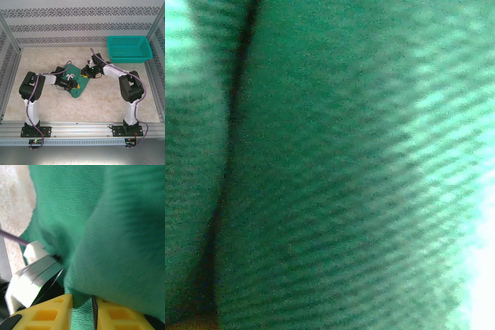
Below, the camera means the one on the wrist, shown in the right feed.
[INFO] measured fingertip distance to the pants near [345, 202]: 5.7 centimeters.
